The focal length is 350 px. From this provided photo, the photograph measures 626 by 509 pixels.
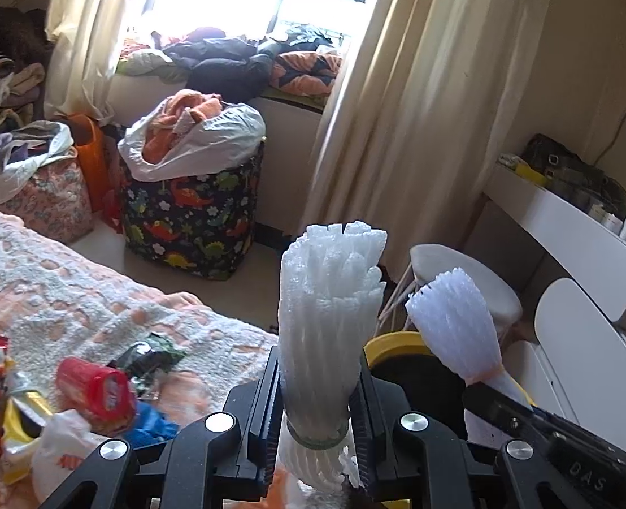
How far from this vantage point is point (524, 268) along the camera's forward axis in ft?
4.565

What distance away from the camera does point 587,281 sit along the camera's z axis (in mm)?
593

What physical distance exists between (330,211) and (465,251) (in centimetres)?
62.3

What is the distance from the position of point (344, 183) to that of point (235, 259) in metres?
0.501

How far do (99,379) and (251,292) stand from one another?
111.5 cm

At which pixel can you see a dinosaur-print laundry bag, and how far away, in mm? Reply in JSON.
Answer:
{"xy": [194, 210], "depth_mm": 1082}

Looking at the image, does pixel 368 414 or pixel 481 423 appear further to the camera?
pixel 481 423

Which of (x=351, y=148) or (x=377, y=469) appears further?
(x=351, y=148)

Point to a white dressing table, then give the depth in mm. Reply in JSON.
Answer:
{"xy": [595, 261], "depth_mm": 580}

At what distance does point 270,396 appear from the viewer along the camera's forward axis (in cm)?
8.9

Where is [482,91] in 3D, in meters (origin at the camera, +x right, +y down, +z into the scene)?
(0.615, -0.601, 1.064)

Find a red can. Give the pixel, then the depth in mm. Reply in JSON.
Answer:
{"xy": [95, 396], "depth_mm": 173}

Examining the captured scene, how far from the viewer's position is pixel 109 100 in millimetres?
1386

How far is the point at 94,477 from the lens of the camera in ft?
0.161

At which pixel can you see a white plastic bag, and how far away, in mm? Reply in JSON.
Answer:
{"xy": [59, 453], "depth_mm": 125}

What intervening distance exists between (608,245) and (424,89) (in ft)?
2.878

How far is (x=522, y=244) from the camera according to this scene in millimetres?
1349

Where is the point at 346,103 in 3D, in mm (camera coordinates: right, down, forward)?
(116, -533, 1148)

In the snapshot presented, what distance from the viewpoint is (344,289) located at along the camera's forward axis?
0.081 meters

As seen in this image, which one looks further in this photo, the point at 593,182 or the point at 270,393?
the point at 593,182

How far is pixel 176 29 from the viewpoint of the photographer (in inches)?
61.76
